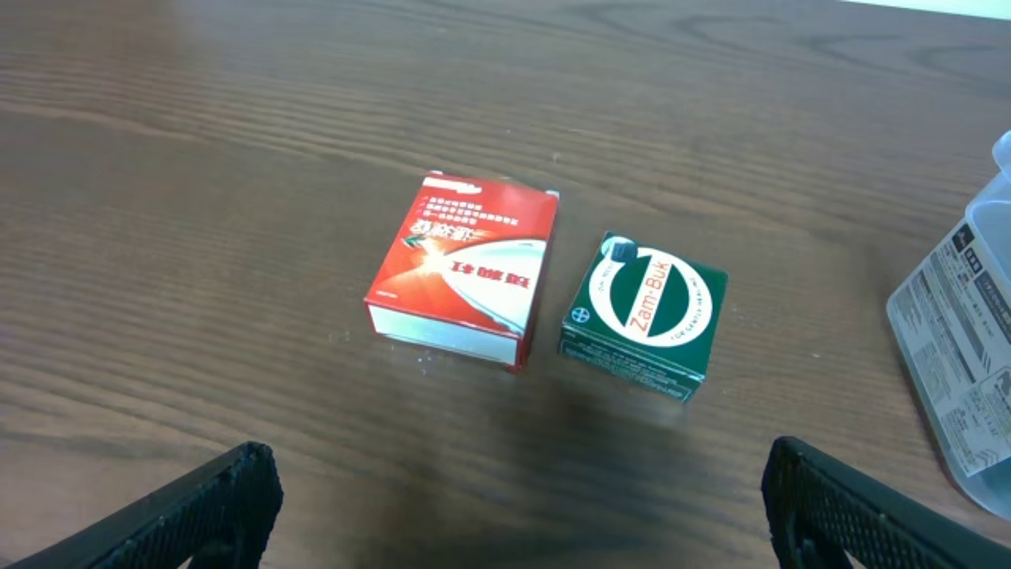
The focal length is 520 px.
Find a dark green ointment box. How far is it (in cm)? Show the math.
Position in the image: (643, 313)
Edges: (580, 287), (713, 341)
Span in the image = √((713 − 580)² + (341 − 287)²) = 144 px
Real span ≈ 6.1 cm
Distance from the camera = focal length × real span / span in the image = 520 × 6.1 / 144 = 22.0 cm
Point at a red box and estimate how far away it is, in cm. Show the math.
Position in the image: (451, 302)
Edges: (390, 246), (538, 281)
Span in the image = √((538 − 390)² + (281 − 246)²) = 152 px
Real span ≈ 7.0 cm
Distance from the camera = focal length × real span / span in the image = 520 × 7.0 / 152 = 23.9 cm
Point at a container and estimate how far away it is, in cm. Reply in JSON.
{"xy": [950, 313], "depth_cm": 21.5}
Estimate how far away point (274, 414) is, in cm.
21.8
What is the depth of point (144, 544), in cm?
6.3
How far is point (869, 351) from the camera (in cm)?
25.1
